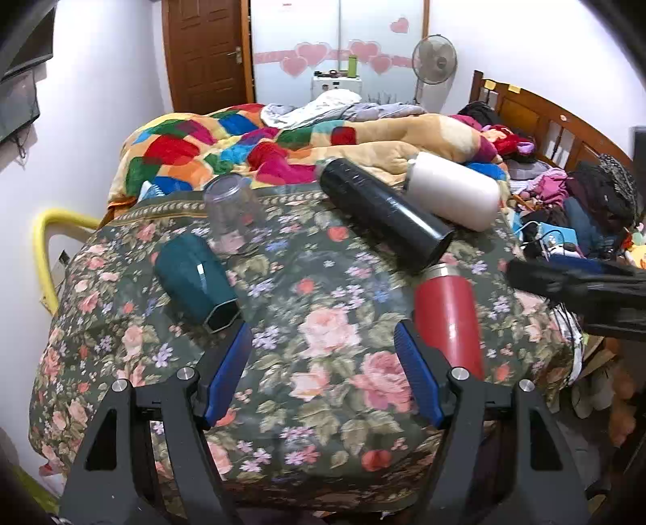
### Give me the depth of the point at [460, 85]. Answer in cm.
130.5 cm

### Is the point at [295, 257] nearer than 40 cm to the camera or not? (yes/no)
Yes

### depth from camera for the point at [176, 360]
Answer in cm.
20.3 cm

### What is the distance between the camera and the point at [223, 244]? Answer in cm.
29.1 cm

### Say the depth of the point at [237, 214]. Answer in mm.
264 mm

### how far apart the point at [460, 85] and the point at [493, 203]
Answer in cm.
181.2 cm

